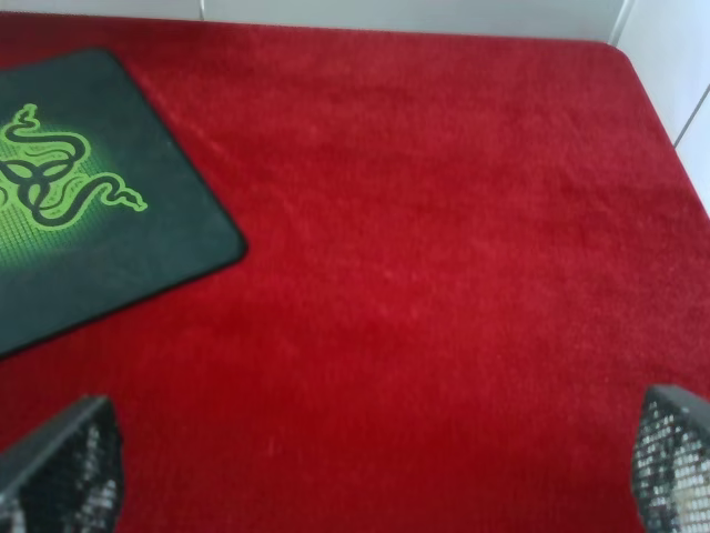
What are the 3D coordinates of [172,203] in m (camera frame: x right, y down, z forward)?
(-0.132, -0.045, 0.485)

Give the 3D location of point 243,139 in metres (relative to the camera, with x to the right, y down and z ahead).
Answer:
(-0.091, -0.102, 0.538)

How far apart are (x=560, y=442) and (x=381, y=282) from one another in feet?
0.493

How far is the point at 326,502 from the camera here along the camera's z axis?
362 millimetres

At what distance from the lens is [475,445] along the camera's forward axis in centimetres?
38.8

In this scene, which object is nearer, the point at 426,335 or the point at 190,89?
the point at 426,335

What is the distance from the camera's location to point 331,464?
375 millimetres

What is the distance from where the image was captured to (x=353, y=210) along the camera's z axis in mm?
498

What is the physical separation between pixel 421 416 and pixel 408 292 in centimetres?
9.1

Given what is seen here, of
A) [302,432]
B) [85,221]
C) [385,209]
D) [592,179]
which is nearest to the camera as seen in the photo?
[302,432]

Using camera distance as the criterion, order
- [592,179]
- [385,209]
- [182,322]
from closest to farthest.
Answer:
[182,322], [385,209], [592,179]

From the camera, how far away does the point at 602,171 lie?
54.6 cm

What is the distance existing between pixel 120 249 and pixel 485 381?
0.834 ft

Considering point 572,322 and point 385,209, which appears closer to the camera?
point 572,322

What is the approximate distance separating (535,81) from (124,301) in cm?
40.7

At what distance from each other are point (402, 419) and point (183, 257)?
0.183 m

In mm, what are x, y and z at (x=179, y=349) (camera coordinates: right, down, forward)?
(-109, 50, 414)

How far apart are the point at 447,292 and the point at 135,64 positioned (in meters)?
0.341

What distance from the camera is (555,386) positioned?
1.367 ft

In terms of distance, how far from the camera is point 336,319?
1.430 ft

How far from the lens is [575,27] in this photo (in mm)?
660

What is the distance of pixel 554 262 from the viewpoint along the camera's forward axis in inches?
18.91

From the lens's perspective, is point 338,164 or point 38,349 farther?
point 338,164
